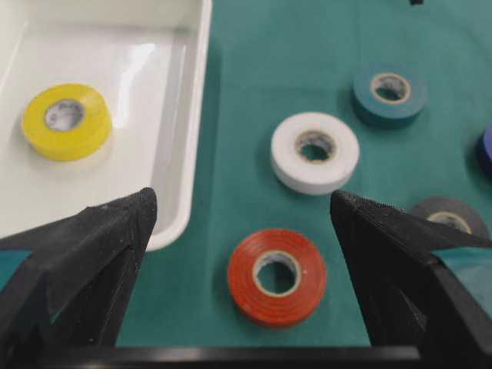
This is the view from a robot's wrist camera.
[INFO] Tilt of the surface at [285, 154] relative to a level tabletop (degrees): 1 degree
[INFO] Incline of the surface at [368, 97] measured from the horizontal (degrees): 3 degrees
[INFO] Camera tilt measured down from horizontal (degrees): 60 degrees
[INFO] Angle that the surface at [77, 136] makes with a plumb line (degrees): 84 degrees
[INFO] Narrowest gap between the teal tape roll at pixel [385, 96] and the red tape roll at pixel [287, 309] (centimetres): 14.1cm
